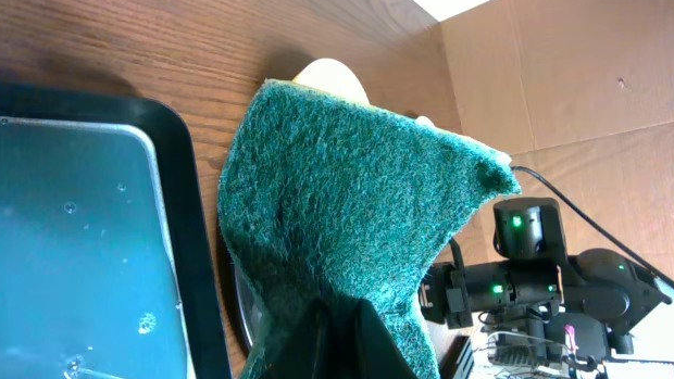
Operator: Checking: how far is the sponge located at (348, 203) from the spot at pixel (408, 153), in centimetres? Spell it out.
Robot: Two centimetres
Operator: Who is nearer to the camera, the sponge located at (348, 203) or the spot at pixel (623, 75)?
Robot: The sponge located at (348, 203)
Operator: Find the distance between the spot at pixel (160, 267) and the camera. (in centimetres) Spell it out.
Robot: Twenty-five centimetres
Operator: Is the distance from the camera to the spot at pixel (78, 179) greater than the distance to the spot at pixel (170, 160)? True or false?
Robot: False
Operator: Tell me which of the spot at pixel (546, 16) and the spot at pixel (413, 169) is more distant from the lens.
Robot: The spot at pixel (546, 16)
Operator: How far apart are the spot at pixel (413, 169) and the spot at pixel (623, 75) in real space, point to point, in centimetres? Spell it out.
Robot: Eighty-five centimetres
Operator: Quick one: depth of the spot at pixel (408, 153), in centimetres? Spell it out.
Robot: Nine centimetres
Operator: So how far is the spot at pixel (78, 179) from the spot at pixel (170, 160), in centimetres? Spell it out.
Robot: Six centimetres
